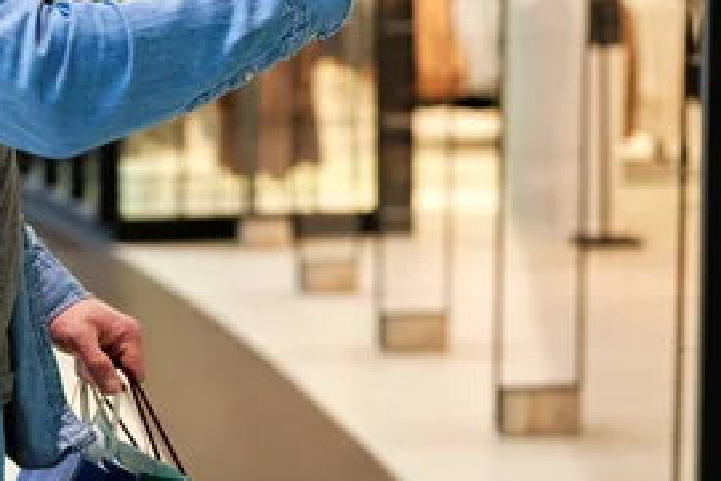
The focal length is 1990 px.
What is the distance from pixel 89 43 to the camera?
1.41 metres

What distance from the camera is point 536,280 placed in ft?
30.2

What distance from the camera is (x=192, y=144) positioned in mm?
10797

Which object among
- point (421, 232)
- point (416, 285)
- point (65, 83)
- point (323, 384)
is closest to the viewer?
point (65, 83)

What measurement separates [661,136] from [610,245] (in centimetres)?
309

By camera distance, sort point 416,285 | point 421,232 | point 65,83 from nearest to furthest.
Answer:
point 65,83
point 416,285
point 421,232

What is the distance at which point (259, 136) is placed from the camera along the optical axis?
10.8 meters

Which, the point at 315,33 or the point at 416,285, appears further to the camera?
the point at 416,285

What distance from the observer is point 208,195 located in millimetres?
10895

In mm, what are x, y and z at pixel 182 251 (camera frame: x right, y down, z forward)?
(-937, 56, 10455)

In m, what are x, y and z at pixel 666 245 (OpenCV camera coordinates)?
(1.66, 0.03, 10.75)

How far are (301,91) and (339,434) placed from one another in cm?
488

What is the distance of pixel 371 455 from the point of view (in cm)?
589

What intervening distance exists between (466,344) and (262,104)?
328cm

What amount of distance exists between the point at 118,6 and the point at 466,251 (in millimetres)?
9280

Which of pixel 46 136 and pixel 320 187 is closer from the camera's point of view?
pixel 46 136

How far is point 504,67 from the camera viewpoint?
7.41m

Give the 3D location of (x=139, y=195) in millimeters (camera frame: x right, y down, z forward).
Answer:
(-1203, -247, 10835)

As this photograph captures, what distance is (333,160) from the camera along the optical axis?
10.9 m

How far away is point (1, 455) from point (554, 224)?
8139 millimetres

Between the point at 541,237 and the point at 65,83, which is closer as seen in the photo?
the point at 65,83

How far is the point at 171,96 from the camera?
4.76 ft

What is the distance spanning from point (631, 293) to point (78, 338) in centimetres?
746
